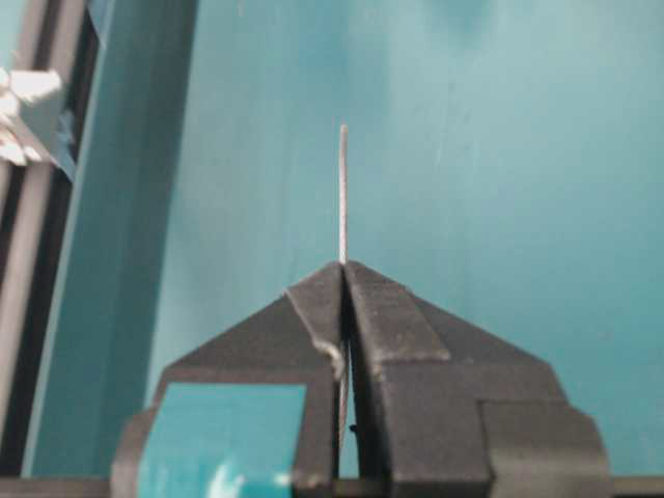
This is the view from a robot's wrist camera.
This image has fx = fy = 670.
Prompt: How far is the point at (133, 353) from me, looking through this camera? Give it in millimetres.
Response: 223

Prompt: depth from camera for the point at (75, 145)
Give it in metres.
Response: 0.218

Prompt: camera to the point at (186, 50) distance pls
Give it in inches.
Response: 10.2

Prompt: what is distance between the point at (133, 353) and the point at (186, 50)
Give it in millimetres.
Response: 118

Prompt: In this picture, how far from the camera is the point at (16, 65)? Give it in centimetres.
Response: 21.2

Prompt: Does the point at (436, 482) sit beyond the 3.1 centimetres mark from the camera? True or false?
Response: True

